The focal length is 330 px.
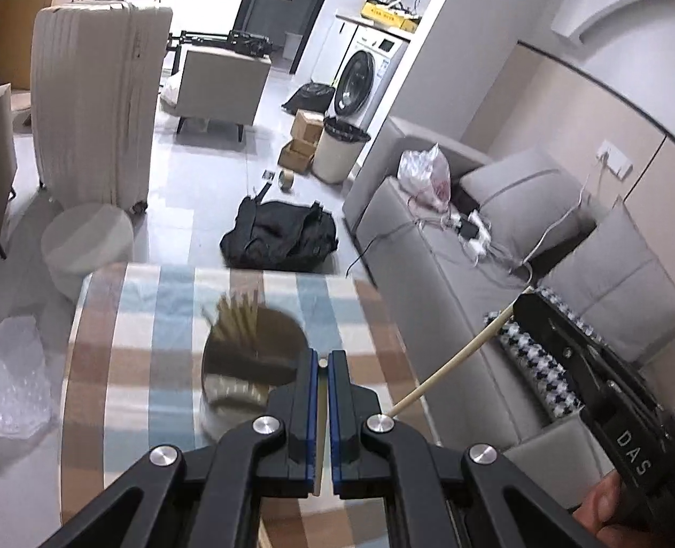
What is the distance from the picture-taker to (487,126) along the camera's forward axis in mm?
1573

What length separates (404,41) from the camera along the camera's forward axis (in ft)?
4.565

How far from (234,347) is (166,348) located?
18.0 cm

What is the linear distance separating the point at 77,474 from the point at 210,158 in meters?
1.467

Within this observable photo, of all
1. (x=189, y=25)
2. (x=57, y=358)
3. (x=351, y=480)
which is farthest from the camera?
(x=189, y=25)

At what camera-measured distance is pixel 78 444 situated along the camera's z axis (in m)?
0.279

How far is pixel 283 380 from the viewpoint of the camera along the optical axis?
0.339m

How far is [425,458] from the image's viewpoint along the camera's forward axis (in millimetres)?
67

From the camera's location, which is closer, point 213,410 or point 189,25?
point 213,410

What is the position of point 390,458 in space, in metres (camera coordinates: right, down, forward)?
(0.013, 0.044, 0.069)

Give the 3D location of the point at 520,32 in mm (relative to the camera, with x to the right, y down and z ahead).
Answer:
(1035, -1335, 1240)

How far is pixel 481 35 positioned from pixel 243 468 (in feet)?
6.293

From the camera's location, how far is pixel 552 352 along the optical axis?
0.431ft

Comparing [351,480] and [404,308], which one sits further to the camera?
[404,308]

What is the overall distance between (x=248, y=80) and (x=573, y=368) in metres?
1.697

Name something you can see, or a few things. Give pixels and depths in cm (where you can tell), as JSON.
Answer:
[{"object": "round stool", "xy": [86, 241], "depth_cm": 65.8}, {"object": "wooden chopstick", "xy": [319, 428]}, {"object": "grey sofa", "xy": [455, 257], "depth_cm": 92.8}, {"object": "white suitcase", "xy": [96, 96], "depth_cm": 57.2}, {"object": "checked table", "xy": [133, 343], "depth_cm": 41.1}, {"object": "white holder", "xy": [235, 396], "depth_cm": 32.5}]

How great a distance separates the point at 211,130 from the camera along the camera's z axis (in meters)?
1.627

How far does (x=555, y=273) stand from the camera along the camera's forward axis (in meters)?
0.952
